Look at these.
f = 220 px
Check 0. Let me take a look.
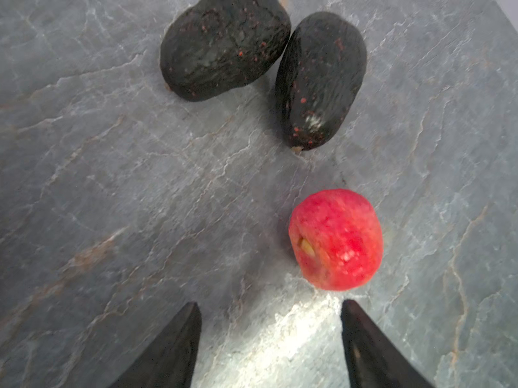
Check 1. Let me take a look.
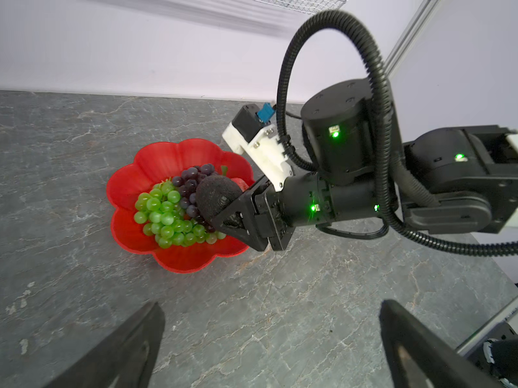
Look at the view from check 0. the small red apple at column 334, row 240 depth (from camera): 11.5 cm
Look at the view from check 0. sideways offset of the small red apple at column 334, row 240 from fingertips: 3.8 cm to the right
